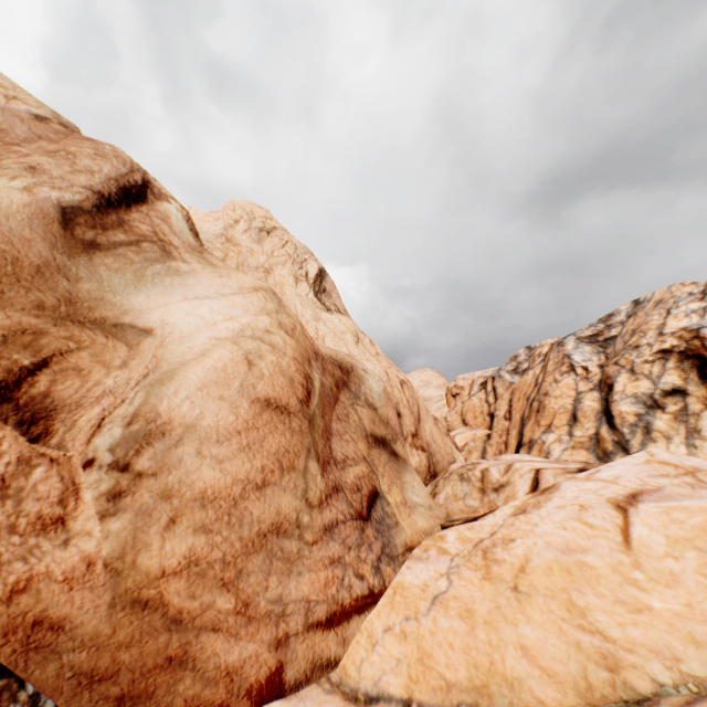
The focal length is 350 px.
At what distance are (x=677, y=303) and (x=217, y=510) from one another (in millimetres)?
22307

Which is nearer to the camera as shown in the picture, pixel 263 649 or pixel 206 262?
pixel 263 649

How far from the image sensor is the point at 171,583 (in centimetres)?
464

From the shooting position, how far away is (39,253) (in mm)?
5609

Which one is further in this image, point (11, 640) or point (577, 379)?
point (577, 379)

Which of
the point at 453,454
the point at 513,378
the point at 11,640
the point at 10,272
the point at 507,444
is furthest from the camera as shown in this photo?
the point at 513,378

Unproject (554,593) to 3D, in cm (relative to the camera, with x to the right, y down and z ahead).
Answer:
(294, 352, 518)

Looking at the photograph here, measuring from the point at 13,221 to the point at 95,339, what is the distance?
2.20m

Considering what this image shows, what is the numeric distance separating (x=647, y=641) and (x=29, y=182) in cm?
1129

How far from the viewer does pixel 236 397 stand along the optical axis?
18.7ft

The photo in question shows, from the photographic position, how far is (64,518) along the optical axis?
4.27 metres

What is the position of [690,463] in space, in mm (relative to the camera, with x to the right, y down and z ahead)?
(6433, 2095, 6738)

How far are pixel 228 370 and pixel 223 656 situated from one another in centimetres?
405

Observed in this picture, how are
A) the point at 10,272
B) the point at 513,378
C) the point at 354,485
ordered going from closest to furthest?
the point at 10,272 < the point at 354,485 < the point at 513,378

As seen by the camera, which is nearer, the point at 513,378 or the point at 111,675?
the point at 111,675

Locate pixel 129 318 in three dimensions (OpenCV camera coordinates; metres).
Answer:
(-3.82, -0.59, 6.04)

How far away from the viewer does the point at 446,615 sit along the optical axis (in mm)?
5598

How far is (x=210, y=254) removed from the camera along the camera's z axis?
816 cm

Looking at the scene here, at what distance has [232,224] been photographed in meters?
16.2

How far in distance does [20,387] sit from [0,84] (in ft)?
22.9

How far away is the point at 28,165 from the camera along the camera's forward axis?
247 inches

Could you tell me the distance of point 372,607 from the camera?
6.31 meters

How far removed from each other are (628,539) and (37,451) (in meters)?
8.31
